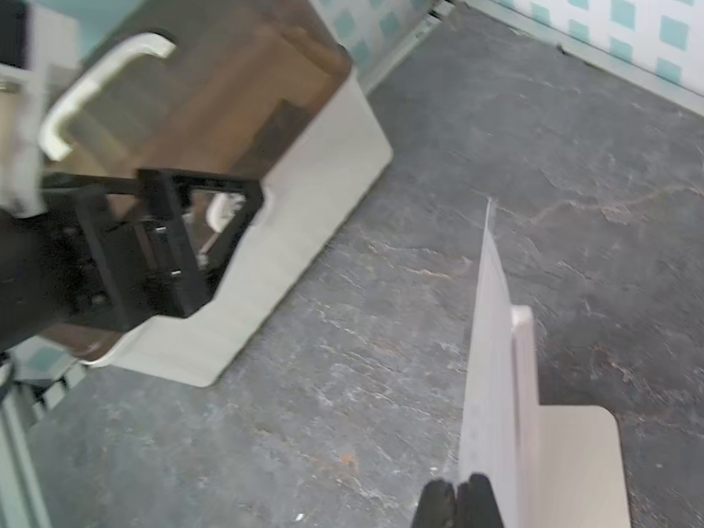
Along the camera's viewing axis, the surface at <568, 302> is 41.9 cm out.
Relative to the camera, the surface at <79, 168> sits at a depth of 41.7 cm.
Seen from the camera, the surface at <674, 463> lies at a depth of 33.7 cm.
The direct distance between the surface at <347, 432> and the surface at <182, 196> works out to 27.9 cm.
The camera is separated from the surface at <561, 34> by 56.6 cm.
The z-distance from the camera to the surface at <686, 37> is 42.7 cm.
The difference in camera distance, the surface at <347, 432> minus the surface at <182, 196>, is 20.4 cm.
